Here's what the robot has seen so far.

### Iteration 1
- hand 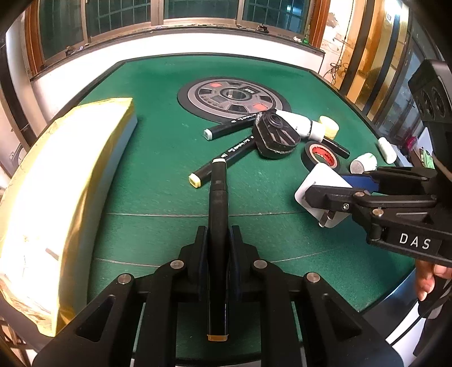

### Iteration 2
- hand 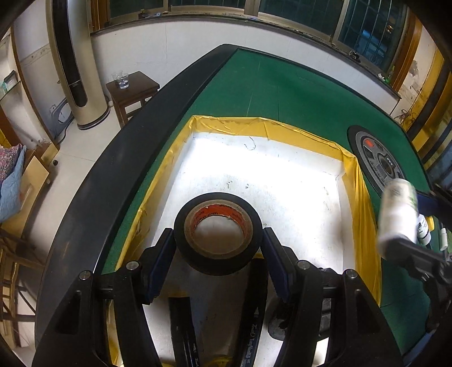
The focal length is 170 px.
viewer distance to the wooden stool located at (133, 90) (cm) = 71.0
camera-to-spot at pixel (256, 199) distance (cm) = 15.0
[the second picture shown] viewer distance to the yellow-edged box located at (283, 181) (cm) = 16.2
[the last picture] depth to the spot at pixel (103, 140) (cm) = 111.3
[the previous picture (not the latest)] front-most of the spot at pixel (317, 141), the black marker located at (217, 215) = black marker located at (217, 215)
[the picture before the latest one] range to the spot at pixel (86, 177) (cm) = 10.9
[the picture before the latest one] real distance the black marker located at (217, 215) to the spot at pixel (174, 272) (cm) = 5.8
